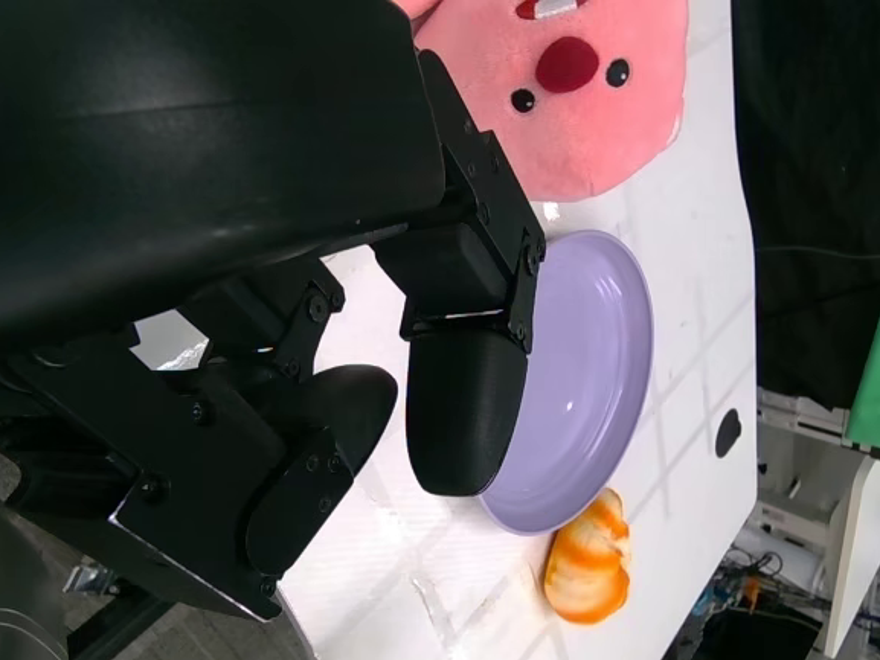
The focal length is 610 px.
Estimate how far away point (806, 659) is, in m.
2.390
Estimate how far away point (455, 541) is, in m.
0.385
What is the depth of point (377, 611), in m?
0.349
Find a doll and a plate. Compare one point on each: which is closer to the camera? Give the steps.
Doll: at (569, 84), depth ≈ 23.8 cm
Plate: at (592, 383), depth ≈ 45.5 cm
Compare the depths: 23.8 < 45.5
Answer: doll
